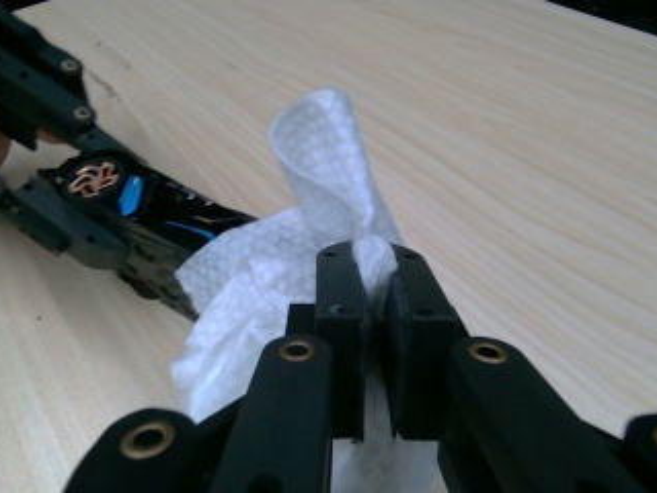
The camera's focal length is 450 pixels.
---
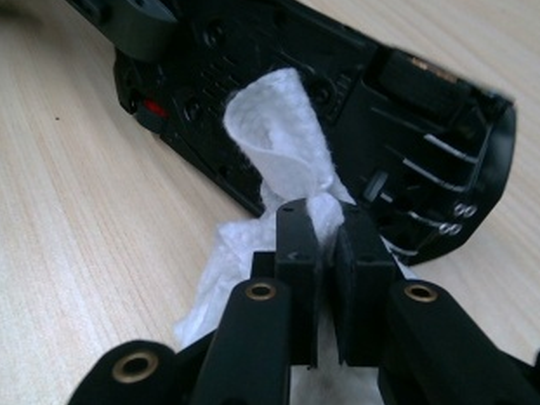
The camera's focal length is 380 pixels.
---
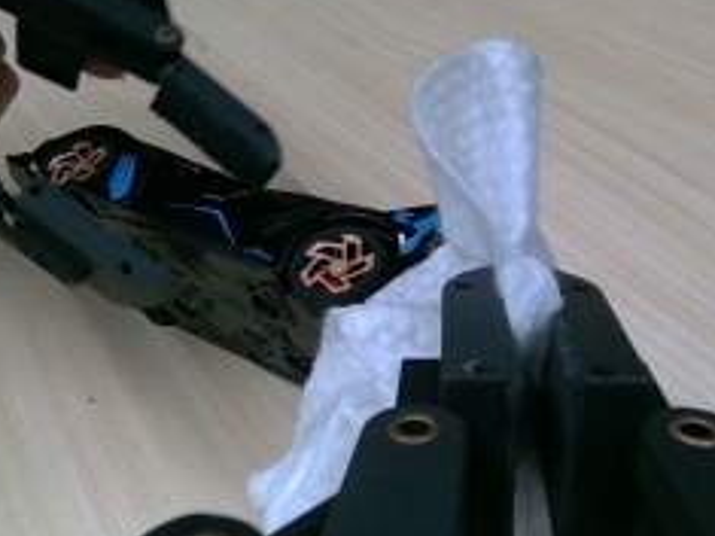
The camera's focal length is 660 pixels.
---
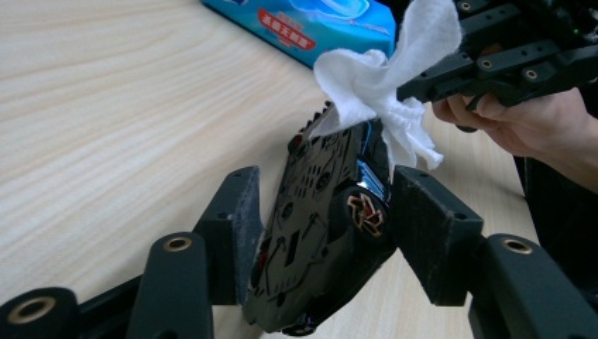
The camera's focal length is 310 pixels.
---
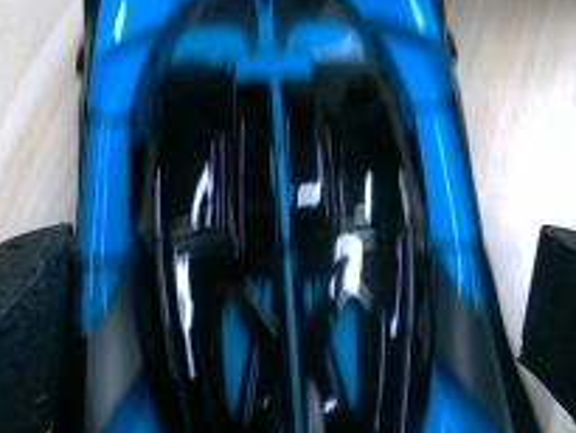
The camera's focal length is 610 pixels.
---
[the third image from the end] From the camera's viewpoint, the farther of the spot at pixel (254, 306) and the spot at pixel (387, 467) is the spot at pixel (254, 306).
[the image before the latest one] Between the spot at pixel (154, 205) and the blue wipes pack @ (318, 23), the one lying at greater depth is the blue wipes pack @ (318, 23).
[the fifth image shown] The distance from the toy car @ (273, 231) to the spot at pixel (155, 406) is 2.6cm.
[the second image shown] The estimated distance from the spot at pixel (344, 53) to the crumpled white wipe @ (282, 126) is 2.3cm.
